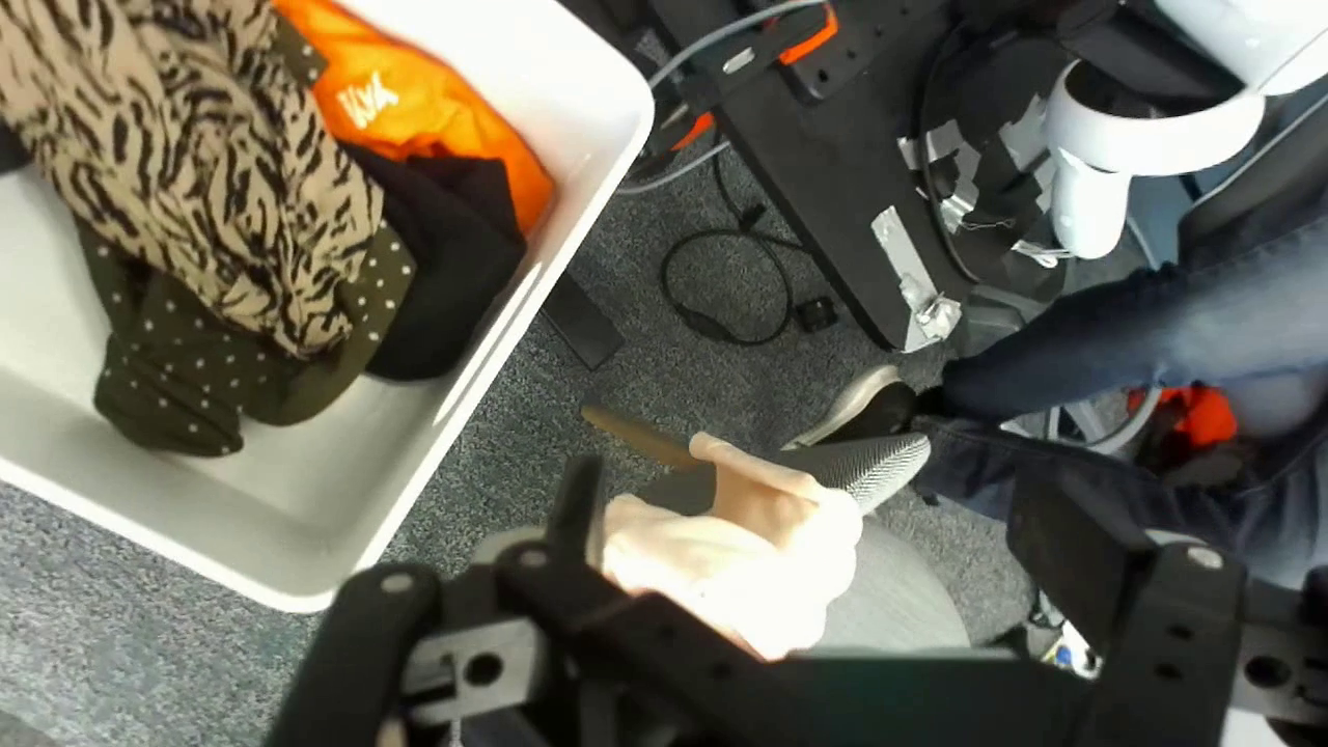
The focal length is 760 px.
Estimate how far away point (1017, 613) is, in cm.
152.1
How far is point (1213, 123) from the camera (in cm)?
35.8
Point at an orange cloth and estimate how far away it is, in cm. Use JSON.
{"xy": [403, 107], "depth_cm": 43.2}
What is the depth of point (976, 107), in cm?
48.2
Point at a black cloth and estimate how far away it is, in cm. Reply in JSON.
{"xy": [449, 211], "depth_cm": 42.0}
